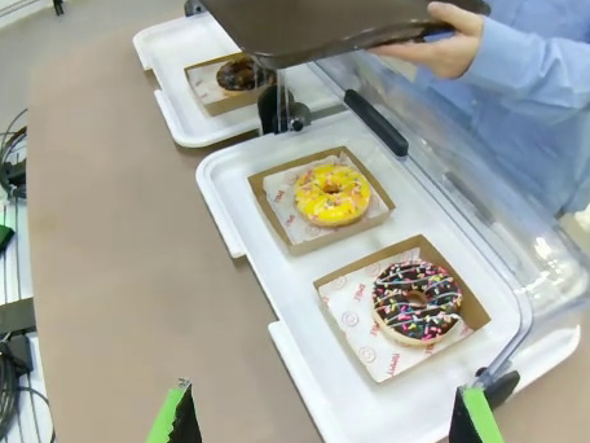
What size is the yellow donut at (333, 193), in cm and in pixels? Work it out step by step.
Physical size: about 9.2 cm
Opposite edges: (295, 199), (371, 191)
Apparent size = sqrt((371 - 295)^2 + (199 - 191)^2) = 76 px
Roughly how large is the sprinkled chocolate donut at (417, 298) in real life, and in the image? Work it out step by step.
Physical size: about 9.1 cm
Opposite edges: (373, 303), (461, 303)
Apparent size = 461 - 373 = 88 px
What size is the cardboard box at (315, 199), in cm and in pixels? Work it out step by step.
Physical size: about 14.2 cm
Opposite edges: (268, 218), (373, 177)
Apparent size = sqrt((373 - 268)^2 + (218 - 177)^2) = 113 px
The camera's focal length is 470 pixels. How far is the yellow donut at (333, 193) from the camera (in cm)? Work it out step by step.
Distance from the camera = focal length * physical size / apparent size = 470 * 9.2 / 76 = 56.9 cm
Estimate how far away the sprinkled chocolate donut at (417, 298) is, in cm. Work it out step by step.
Distance from the camera = focal length * physical size / apparent size = 470 * 9.1 / 88 = 48.6 cm
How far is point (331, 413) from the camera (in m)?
0.412
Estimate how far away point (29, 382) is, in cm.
61.3
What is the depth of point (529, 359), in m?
0.435
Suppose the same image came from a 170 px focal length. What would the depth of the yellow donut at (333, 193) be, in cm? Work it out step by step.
Distance from the camera = focal length * physical size / apparent size = 170 * 9.2 / 76 = 20.6 cm
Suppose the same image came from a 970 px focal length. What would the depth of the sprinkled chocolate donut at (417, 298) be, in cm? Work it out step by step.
Distance from the camera = focal length * physical size / apparent size = 970 * 9.1 / 88 = 100.3 cm
